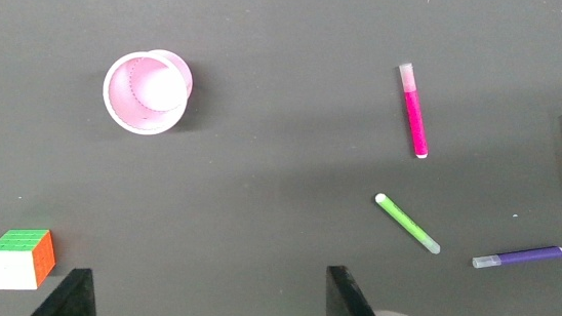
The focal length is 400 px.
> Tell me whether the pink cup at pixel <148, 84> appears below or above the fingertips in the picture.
The pink cup at pixel <148, 84> appears above the fingertips in the picture.
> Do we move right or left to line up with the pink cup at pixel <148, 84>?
Left, that's it.
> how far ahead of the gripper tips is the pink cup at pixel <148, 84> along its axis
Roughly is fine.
About 36 cm.
